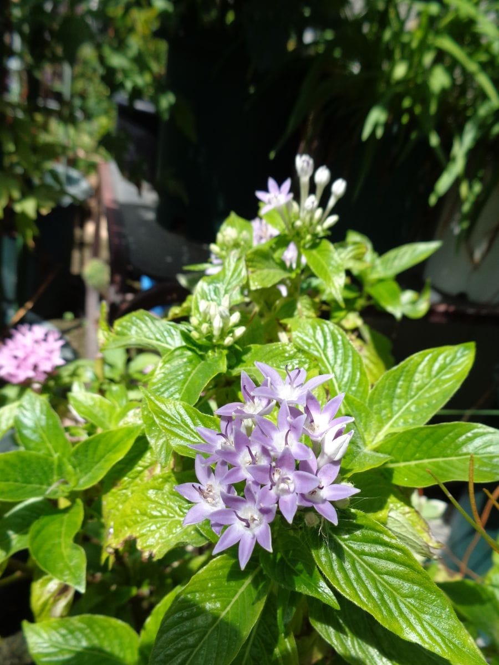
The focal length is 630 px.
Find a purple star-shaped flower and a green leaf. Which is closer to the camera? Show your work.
Purple star-shaped flower: at (245, 523), depth ≈ 16.8 cm
Green leaf: at (418, 388), depth ≈ 22.4 cm
Comparison: 16.8 < 22.4
Answer: purple star-shaped flower
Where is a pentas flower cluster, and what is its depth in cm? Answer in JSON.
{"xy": [269, 460], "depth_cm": 16.6}
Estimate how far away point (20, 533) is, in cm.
23.5
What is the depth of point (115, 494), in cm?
22.6
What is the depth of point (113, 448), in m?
0.223
